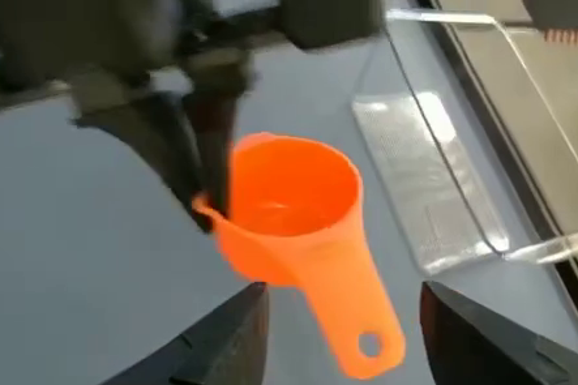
Does the orange cup need to move down or up in the image so that it reaches the orange handle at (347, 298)? -> down
Which way should the gripper move sideways to line up with the orange cup, left or right? -> left
